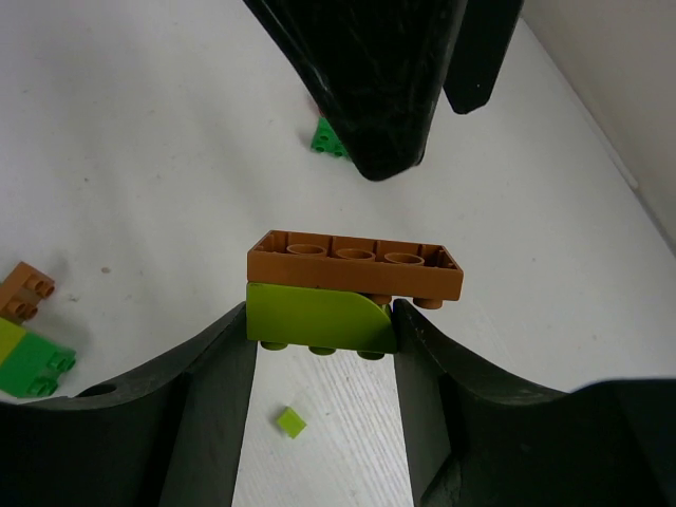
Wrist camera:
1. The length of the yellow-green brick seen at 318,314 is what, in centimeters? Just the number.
4.5
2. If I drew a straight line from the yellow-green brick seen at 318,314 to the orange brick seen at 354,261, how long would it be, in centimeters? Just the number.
2.0
